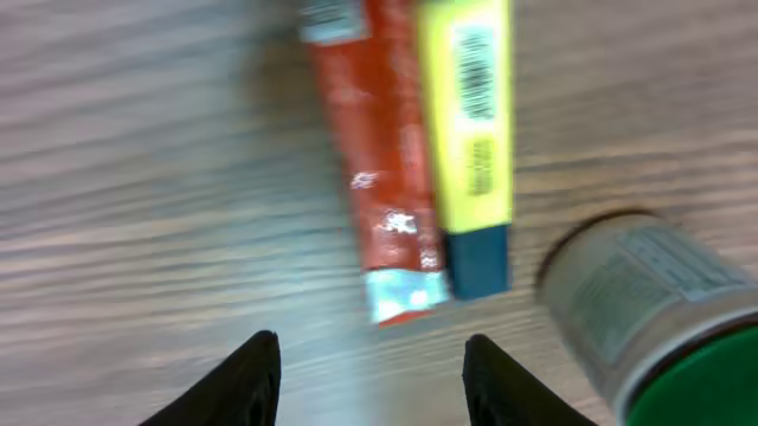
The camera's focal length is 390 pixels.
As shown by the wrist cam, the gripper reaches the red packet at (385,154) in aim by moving up.
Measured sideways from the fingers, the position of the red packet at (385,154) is 0.003m to the right.
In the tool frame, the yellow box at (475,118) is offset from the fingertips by 0.030m to the right, 0.049m up and 0.043m forward.
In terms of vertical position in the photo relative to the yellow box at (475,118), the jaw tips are further down.
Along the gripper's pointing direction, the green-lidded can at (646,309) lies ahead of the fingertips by 0.028m.
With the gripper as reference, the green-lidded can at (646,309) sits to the right.
